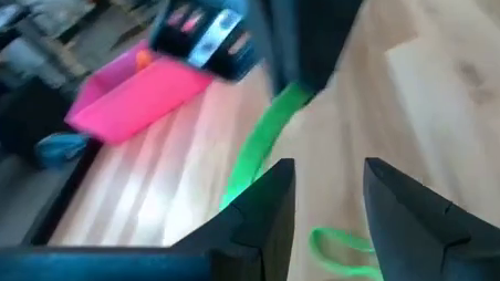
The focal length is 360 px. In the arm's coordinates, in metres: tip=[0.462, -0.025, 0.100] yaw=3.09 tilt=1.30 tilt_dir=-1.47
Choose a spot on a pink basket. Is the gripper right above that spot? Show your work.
Pink basket: pixel (127, 97)
Spot straight below the gripper: (334, 176)
Error right in the picture: about -0.278 m
Error up in the picture: about 0.284 m
Picture right, in the arm's axes = (cos(yaw), sin(yaw)) = (cos(3.09), sin(3.09)) = (-0.999, 0.052)
Picture up, in the arm's axes = (-sin(yaw), cos(yaw)) = (-0.052, -0.999)
Move = error right * picture right + error up * picture up = -0.278 * (-0.999, 0.052) + 0.284 * (-0.052, -0.999) = (0.263, -0.298) m
New position = tip + move = (0.462, -0.025) + (0.263, -0.298) = (0.725, -0.323) m
Length of the move = sqrt(0.263^2 + (-0.298)^2) = 0.397 m
Lined up (within 0.02 m)? 0.397 >= 0.02, so no
